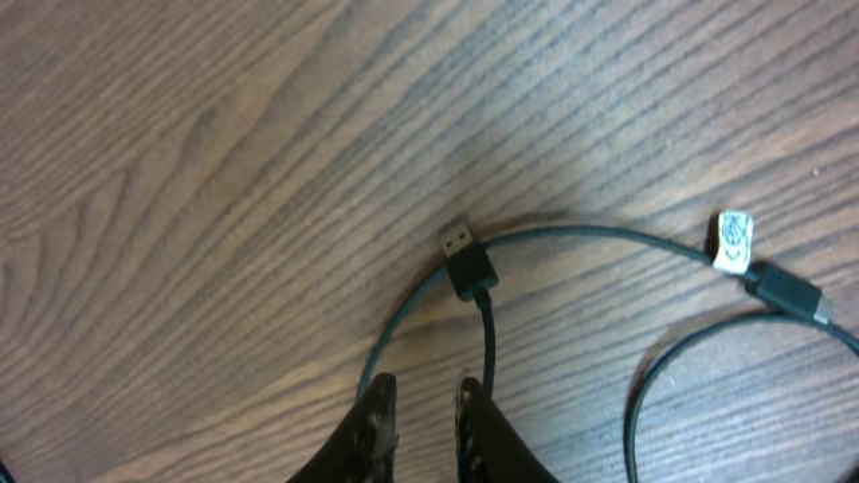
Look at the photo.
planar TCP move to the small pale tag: Right by 0.101 m, up by 0.004 m.
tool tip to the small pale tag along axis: 0.056 m.
